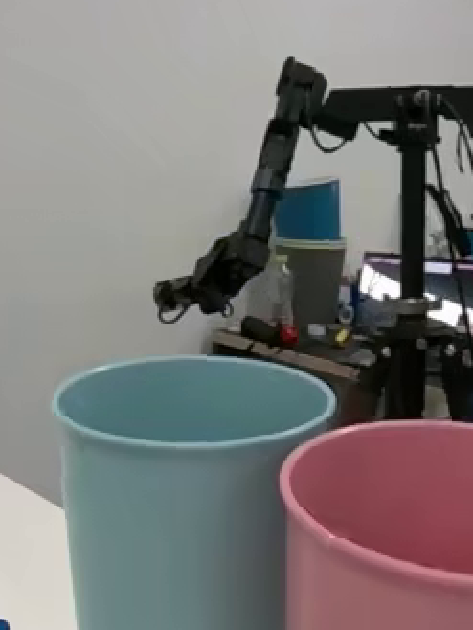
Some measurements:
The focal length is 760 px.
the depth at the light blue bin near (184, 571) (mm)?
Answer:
382 mm
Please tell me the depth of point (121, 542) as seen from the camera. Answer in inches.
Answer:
15.2 in
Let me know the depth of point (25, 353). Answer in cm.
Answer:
167.7 cm
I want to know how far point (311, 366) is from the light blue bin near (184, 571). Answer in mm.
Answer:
1421 mm
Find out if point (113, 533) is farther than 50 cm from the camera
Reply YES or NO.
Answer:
NO
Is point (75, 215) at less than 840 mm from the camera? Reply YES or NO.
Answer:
NO
